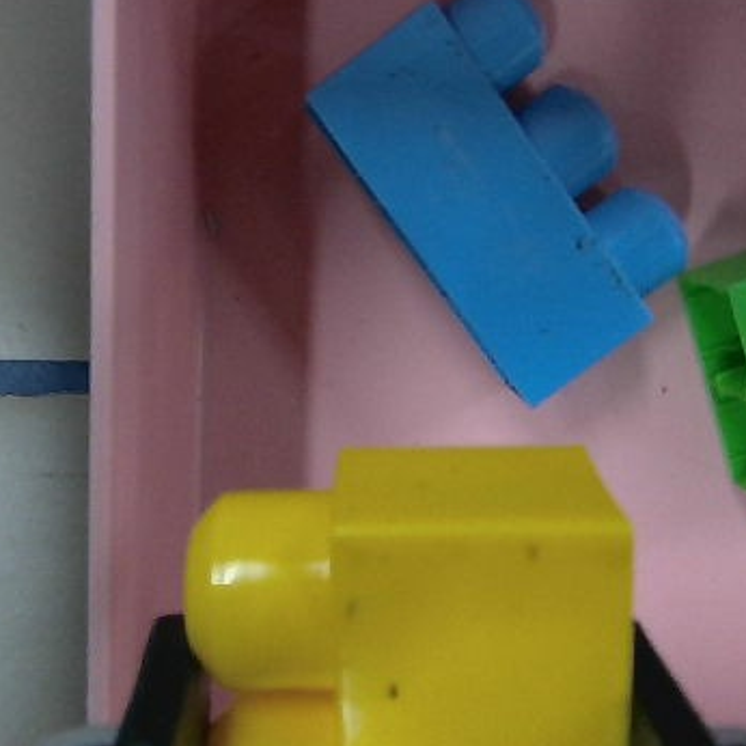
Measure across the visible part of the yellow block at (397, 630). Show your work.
Real size ≈ 5.8 cm
Endpoints: (184, 630), (632, 630)
Size in pixels = 632 − 184 = 448 px
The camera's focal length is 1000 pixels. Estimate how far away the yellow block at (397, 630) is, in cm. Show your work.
Depth = focal length × real size ÷ size in pixels = 1000 × 5.8 ÷ 448 = 12.9 cm
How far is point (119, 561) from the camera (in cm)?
19.1
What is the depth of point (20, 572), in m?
0.291
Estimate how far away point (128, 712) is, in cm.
12.4
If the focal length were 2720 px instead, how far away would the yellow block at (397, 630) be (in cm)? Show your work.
Depth = focal length × real size ÷ size in pixels = 2720 × 5.8 ÷ 448 = 35.2 cm
